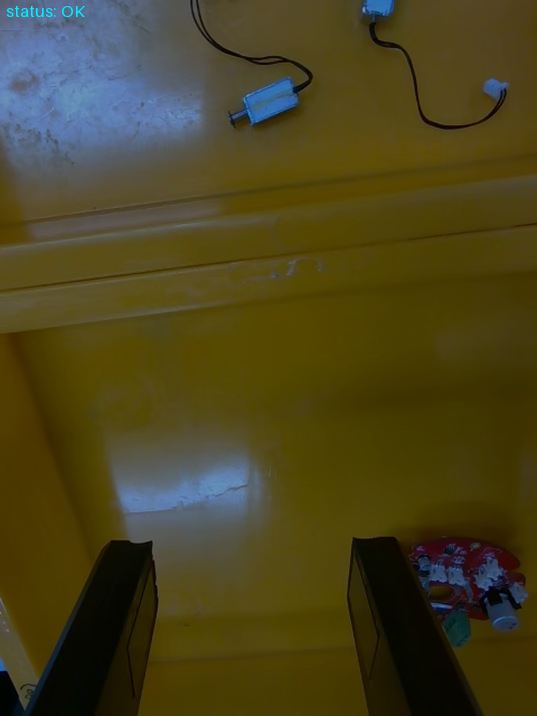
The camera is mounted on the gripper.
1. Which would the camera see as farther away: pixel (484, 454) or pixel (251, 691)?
pixel (251, 691)
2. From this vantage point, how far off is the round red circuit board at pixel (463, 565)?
10 inches
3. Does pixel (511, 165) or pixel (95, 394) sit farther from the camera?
pixel (95, 394)
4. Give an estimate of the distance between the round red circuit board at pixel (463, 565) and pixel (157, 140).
11 inches
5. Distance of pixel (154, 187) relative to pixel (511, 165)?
6 inches
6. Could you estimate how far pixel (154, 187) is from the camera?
8 inches
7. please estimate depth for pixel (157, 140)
8 inches
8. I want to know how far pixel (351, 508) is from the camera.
10 inches
